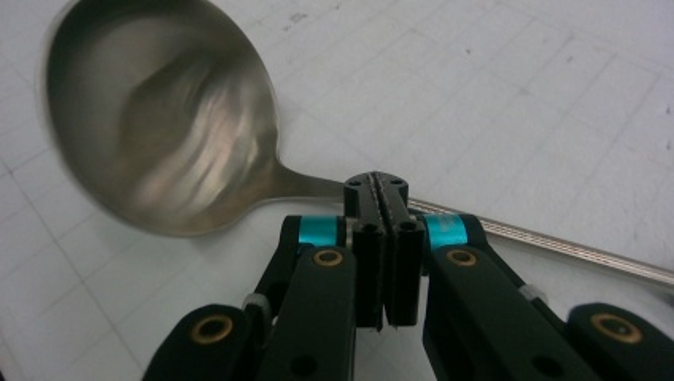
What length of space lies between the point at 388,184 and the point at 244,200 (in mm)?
53

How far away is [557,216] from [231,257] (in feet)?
0.356

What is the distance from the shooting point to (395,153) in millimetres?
129

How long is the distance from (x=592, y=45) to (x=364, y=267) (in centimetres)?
16.3

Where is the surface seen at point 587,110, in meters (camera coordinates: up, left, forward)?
(0.032, -0.101, 0.139)

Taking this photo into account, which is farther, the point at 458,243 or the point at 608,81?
the point at 608,81

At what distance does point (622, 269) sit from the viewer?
4.19 inches

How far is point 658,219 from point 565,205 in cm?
3.0

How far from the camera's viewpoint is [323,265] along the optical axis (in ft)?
0.206

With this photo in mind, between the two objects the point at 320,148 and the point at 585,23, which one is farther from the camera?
the point at 585,23

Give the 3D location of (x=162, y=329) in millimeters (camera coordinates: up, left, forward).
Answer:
(-40, 50, 99)

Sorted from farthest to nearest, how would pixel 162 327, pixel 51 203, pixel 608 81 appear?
pixel 608 81
pixel 51 203
pixel 162 327

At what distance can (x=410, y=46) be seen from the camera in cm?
15.8

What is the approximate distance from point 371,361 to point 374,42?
0.438 feet

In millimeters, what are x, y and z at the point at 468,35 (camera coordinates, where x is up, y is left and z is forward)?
(73, -62, 162)

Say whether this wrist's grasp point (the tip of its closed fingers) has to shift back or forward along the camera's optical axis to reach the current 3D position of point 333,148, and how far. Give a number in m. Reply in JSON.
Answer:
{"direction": "forward", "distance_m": 0.018}

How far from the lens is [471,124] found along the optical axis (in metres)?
0.136

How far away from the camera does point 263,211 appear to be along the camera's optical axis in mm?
118

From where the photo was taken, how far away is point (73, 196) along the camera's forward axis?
0.122 m

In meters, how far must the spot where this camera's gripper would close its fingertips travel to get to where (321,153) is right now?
0.030

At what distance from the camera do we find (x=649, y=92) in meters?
0.143

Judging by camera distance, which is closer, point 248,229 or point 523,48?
point 248,229

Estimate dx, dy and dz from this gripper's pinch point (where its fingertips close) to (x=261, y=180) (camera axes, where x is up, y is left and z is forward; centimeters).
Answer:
(1.0, 3.5, 0.9)

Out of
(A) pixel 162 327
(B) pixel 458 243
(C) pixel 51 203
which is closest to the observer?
(B) pixel 458 243

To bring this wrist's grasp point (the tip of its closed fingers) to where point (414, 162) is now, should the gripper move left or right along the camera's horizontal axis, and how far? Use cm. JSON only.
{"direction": "right", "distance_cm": 1.9}

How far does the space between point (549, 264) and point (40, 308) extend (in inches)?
6.12

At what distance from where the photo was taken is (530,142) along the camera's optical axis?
0.131m
